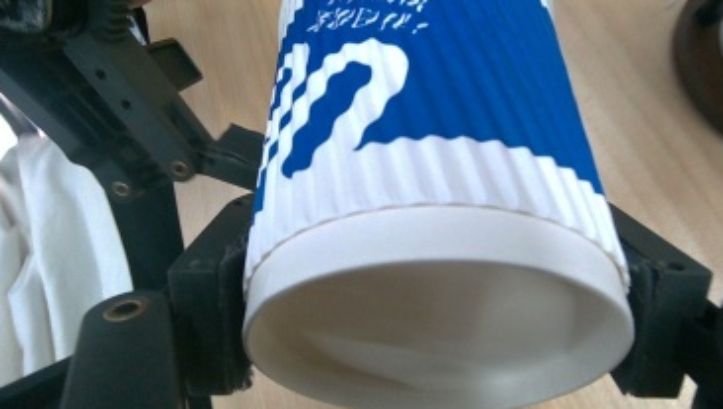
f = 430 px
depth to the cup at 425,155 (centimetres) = 6
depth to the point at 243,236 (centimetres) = 8
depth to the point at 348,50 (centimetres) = 7
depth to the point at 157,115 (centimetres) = 13
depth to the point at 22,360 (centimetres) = 27
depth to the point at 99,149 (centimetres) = 14
